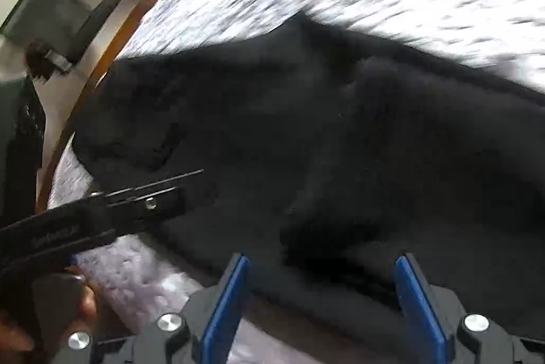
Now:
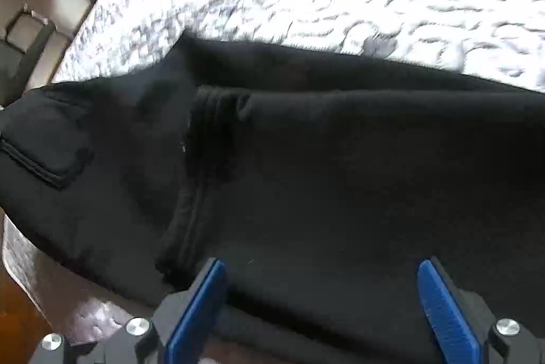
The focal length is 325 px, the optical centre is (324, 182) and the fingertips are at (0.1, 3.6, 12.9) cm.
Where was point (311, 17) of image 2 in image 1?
[437, 23]
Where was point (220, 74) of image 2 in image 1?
[348, 63]
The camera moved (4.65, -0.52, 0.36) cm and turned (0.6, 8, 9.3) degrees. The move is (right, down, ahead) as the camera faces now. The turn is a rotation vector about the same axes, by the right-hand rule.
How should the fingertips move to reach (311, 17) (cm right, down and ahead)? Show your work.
Same point in image 1: (437, 23)
Lens distortion: too large to triangulate
Depth by eye ≈ 23.1 cm
Right of the camera ≈ -1.0 cm
Down from the camera ≈ -12.9 cm
Offset = (right, down, depth) − fingertips = (-1.0, -12.9, 23.1) − (0.1, 3.6, 12.9) = (-1.1, -16.5, 10.2) cm
Would the fingertips close on that exact spot? no
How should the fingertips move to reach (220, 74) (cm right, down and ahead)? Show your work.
Same point in image 1: (348, 63)
Lens distortion: too large to triangulate
Depth by eye ≈ 21.4 cm
Right of the camera ≈ -7.4 cm
Down from the camera ≈ -7.7 cm
Offset = (right, down, depth) − fingertips = (-7.4, -7.7, 21.4) − (0.1, 3.6, 12.9) = (-7.5, -11.3, 8.5) cm
Would the fingertips close on that exact spot? no
